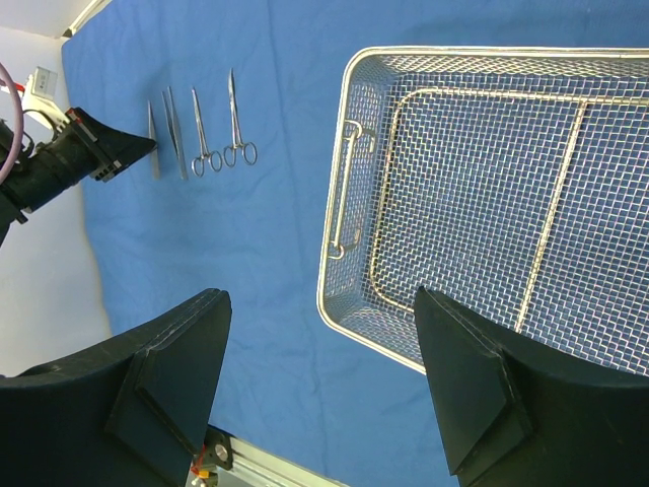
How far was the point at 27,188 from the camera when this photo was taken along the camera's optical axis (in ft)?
1.608

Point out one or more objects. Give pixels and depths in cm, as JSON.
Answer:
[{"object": "empty tray", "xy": [350, 203], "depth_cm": 36.6}]

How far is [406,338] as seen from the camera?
36.8 cm

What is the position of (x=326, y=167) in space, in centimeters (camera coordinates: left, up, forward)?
(-0.4, 8.2, 44.0)

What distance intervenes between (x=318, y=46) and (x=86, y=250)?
2.327 ft

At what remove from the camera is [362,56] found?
310 millimetres

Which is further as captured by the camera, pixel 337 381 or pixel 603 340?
pixel 337 381

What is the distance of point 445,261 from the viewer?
371 millimetres

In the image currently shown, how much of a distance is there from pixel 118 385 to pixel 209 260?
1.789 ft

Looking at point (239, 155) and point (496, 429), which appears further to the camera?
point (239, 155)

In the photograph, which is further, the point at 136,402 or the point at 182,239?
the point at 182,239

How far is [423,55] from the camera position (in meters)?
0.289

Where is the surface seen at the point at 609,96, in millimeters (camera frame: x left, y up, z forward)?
(-200, 101, 274)

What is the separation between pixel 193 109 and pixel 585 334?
0.537 meters

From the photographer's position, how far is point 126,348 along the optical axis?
3.39 inches

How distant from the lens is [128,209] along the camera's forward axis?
0.731 metres

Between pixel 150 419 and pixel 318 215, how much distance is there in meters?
0.381

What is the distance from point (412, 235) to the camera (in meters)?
0.388
